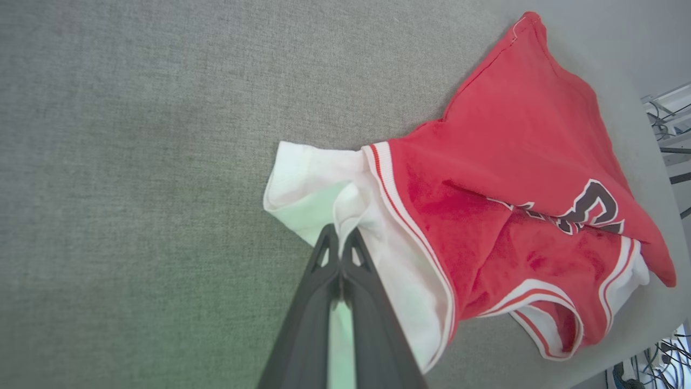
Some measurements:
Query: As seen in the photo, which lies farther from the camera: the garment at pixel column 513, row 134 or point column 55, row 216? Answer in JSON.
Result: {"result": "garment at pixel column 513, row 134"}
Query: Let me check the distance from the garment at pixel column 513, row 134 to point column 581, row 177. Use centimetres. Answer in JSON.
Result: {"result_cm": 6.0}
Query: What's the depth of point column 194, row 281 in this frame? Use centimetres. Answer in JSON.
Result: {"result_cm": 11.9}
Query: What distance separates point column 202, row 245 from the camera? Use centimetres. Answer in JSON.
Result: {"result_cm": 12.2}
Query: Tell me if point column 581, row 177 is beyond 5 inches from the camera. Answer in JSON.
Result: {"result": true}
